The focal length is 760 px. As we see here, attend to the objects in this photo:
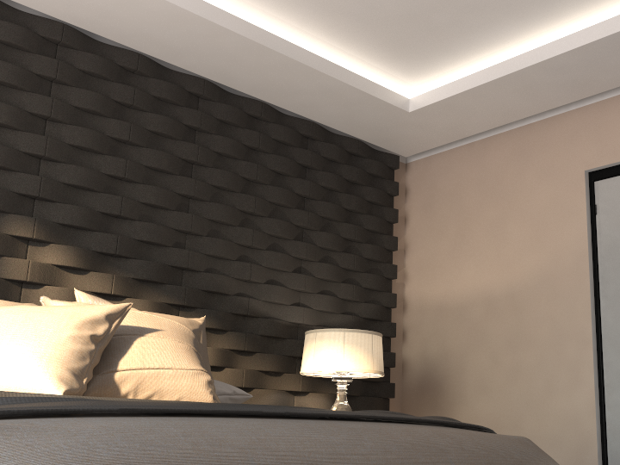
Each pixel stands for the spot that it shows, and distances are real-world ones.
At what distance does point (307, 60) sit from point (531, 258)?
177 centimetres

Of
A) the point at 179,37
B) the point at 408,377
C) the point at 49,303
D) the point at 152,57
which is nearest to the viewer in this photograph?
the point at 49,303

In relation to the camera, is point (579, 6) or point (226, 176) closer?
point (579, 6)

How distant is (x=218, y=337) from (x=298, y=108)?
1.50 m

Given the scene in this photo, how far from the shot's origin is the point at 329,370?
397cm

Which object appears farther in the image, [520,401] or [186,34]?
[520,401]

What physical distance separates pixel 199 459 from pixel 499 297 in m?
3.36

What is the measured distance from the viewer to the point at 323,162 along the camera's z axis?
4.91 metres

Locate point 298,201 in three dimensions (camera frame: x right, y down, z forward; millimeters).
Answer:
(-67, -189, 4726)

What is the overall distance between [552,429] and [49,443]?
11.0 feet

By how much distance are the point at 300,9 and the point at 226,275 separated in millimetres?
1488

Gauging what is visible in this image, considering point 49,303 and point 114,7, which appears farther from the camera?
point 114,7

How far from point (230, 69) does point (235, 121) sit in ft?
1.08

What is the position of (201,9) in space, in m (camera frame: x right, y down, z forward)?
(-0.52, -1.08, 3.76)

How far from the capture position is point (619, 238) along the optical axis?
410 centimetres

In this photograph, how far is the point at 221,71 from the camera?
4299 mm

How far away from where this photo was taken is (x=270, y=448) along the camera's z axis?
5.58ft

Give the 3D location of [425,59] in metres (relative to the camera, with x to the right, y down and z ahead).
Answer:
(0.67, -1.01, 4.37)

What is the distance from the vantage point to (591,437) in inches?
155

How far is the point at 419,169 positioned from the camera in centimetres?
541

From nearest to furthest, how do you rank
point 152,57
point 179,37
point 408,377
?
1. point 179,37
2. point 152,57
3. point 408,377

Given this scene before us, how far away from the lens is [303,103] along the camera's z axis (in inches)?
183

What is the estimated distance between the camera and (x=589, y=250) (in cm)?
419
